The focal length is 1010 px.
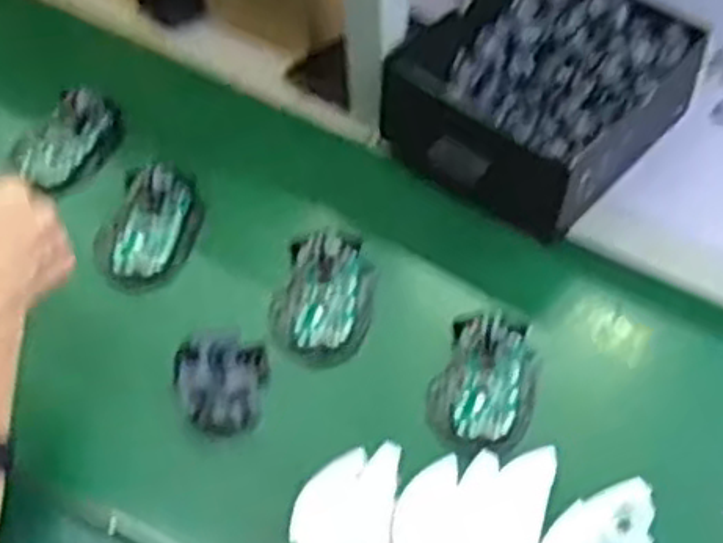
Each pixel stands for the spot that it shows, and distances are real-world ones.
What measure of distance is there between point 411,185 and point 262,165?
0.127 metres

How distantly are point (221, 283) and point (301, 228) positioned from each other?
77 mm

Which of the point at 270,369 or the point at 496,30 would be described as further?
the point at 496,30

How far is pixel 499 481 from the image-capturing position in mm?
604

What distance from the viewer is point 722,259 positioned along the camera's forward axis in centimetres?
80.7

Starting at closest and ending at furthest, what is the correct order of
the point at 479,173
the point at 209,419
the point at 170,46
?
1. the point at 209,419
2. the point at 479,173
3. the point at 170,46

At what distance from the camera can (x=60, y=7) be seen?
1.072 meters

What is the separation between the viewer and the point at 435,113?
31.60 inches

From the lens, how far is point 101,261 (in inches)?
32.26

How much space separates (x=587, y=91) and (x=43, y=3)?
1.830 feet

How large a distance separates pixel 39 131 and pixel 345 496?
474 millimetres

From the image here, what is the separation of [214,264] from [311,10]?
0.870 ft

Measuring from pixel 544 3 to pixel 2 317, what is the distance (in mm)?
544

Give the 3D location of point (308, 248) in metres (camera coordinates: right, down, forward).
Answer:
(-0.040, -0.016, 0.802)

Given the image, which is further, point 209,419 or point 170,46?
point 170,46

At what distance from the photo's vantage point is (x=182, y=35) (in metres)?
1.006

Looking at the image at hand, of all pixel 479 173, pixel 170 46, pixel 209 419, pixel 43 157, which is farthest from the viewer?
pixel 170 46

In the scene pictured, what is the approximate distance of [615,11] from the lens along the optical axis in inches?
35.55

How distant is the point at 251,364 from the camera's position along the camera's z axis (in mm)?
738

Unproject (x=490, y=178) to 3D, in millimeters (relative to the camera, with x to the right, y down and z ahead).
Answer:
(101, -72, 794)

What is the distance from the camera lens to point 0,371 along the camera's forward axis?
2.073 feet

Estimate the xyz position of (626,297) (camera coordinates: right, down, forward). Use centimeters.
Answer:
(20.8, 2.0, 77.7)

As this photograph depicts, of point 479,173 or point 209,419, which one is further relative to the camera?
point 479,173
